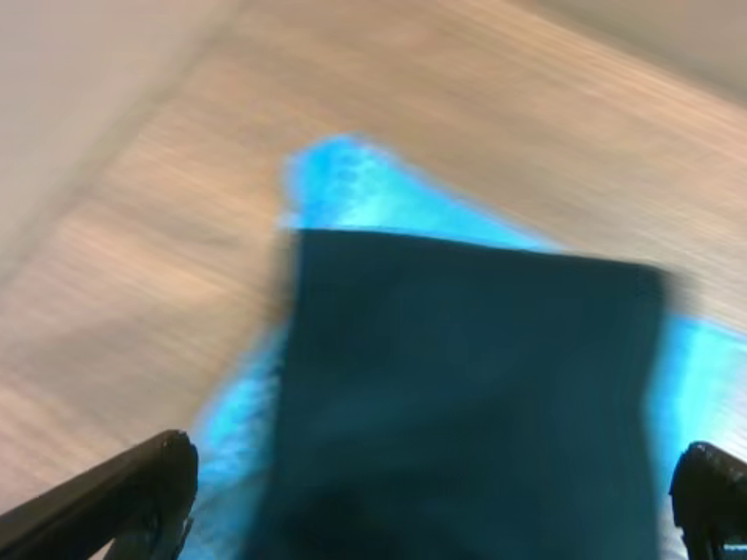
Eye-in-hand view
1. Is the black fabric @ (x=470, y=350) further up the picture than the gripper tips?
Yes.
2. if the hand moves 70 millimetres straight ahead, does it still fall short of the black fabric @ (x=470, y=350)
yes
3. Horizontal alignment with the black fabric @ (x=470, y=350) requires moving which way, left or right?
Looks like right.
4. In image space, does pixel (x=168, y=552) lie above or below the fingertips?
Pixel (x=168, y=552) appears below the fingertips in the picture.
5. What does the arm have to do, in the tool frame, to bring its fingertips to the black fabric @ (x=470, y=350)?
Go 17 millimetres to the right, 76 millimetres down and 150 millimetres forward.
